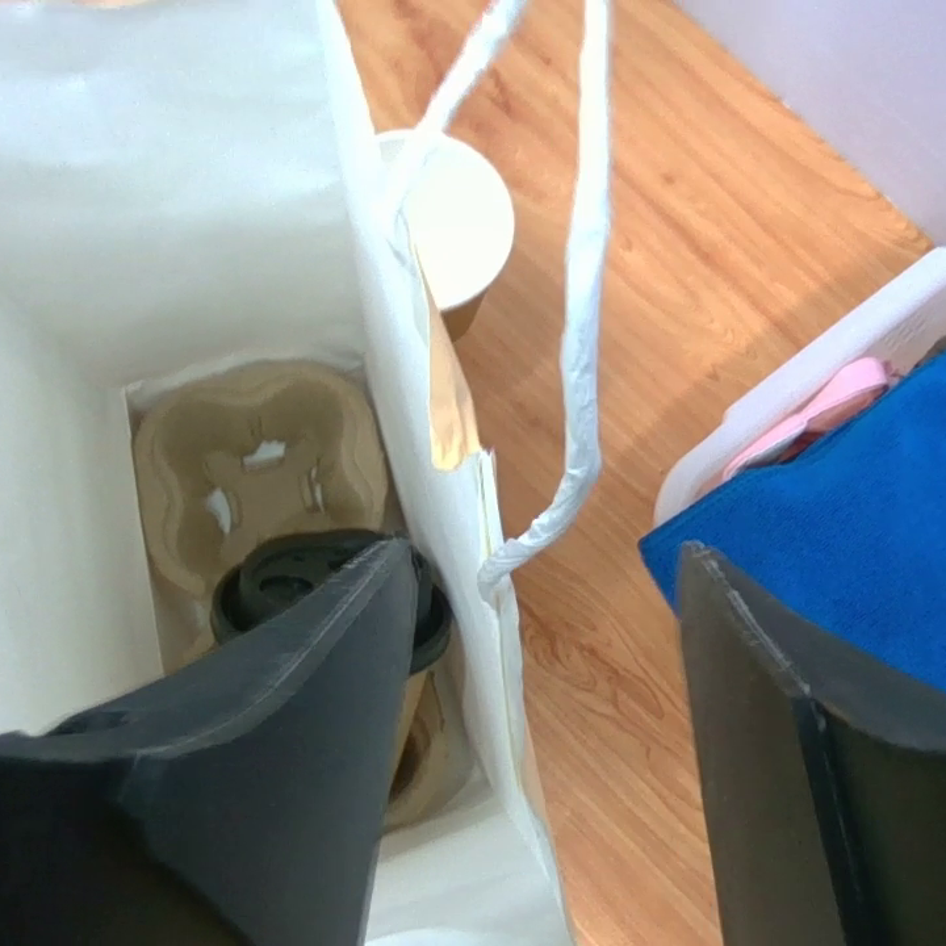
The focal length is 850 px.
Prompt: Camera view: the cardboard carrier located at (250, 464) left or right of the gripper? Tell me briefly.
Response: Should be left.

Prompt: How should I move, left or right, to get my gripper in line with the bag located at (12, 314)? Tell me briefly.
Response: Left.

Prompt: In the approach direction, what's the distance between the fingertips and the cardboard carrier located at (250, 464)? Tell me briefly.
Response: 0.191 m along the approach axis.

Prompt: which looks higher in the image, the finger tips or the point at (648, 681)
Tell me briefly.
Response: In the image, the finger tips appear higher than the point at (648, 681).

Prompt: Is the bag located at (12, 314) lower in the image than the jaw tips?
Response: No.

